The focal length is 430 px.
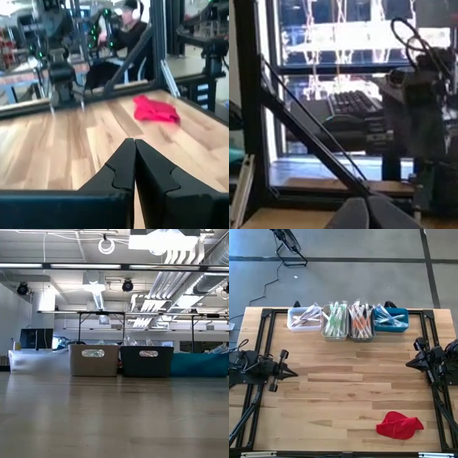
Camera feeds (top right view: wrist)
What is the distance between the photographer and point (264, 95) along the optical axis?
0.792m

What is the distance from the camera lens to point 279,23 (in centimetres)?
380.9

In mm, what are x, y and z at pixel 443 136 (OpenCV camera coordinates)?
(139, 31, 607)

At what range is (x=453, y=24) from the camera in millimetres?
1269

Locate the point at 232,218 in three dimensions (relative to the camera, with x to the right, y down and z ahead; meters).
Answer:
(-0.196, 0.185, 0.750)

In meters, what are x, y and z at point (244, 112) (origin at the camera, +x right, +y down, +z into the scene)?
(-0.185, -0.003, 0.803)

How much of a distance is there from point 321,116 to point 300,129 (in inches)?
18.50

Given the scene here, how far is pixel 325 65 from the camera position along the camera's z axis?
3731 millimetres

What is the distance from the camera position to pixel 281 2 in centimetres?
377.6

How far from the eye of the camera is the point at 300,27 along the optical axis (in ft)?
12.340

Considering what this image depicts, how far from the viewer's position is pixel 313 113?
1.333 m

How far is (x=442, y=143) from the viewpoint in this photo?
605 mm

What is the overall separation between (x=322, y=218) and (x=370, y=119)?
50.2cm

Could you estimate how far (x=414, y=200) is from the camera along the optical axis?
0.791 m

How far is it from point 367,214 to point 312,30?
146.59 inches
